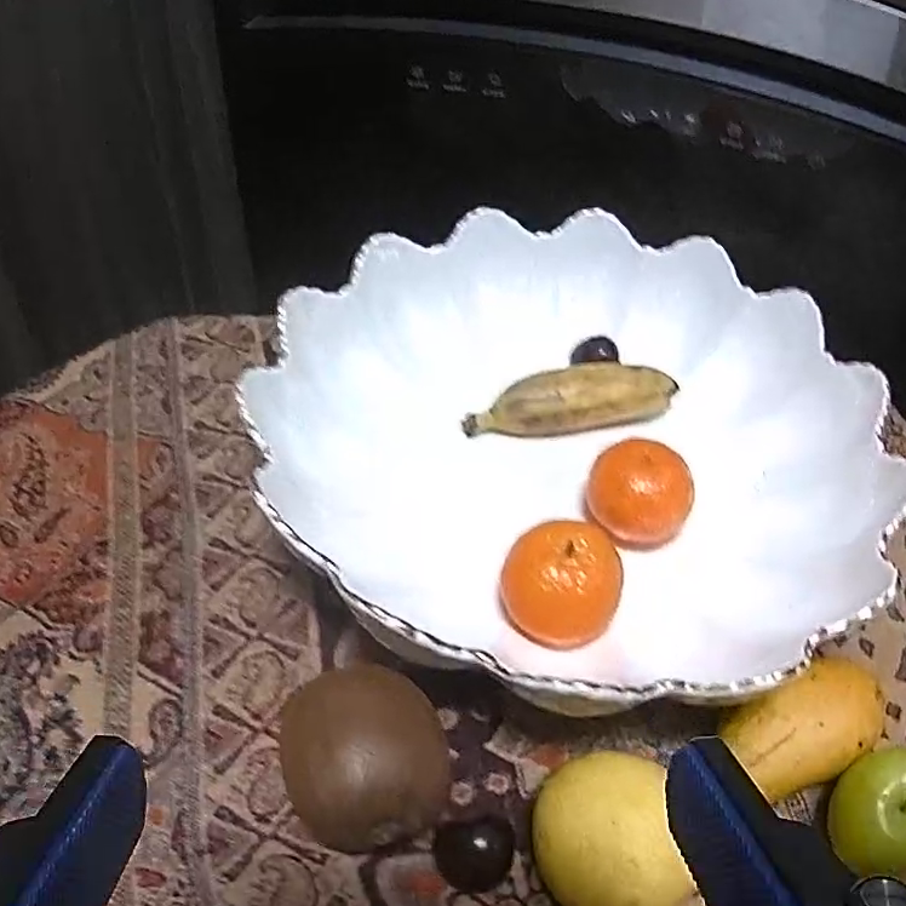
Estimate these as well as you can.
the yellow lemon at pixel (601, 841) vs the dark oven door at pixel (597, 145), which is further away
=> the dark oven door
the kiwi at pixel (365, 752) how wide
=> roughly 5.3 centimetres
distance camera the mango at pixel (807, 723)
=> roughly 23.2 centimetres
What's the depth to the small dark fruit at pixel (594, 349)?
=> roughly 36.1 centimetres
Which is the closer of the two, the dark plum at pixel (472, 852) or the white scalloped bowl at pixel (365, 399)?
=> the dark plum
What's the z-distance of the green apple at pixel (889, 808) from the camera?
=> roughly 20.1 centimetres
